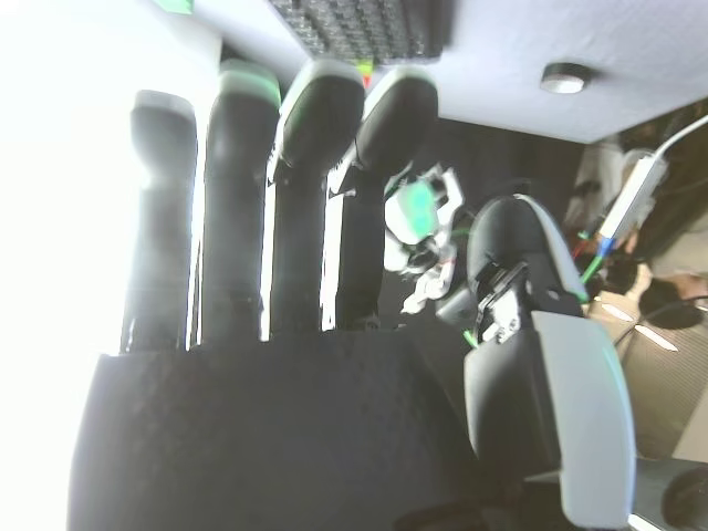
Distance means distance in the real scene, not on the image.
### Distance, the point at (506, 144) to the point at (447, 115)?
roughly 7.0 inches

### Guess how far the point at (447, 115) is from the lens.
roughly 27.3 inches

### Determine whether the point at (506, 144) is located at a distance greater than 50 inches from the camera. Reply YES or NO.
NO

